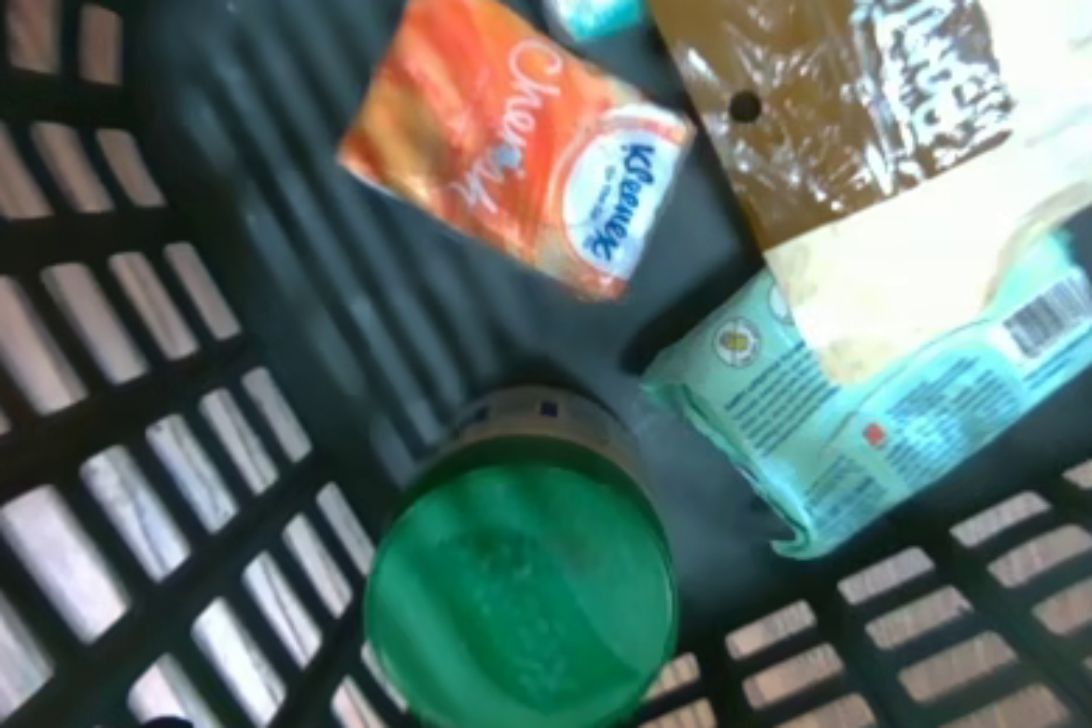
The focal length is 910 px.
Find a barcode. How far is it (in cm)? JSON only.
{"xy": [1045, 323], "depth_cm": 23.5}
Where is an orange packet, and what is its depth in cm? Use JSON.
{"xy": [505, 138], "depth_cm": 20.3}
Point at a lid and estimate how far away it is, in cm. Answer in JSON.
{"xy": [522, 578], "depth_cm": 17.0}
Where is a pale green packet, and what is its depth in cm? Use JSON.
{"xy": [841, 449], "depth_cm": 23.3}
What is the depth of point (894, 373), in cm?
23.6
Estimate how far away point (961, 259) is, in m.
0.218
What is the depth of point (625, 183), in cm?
20.7
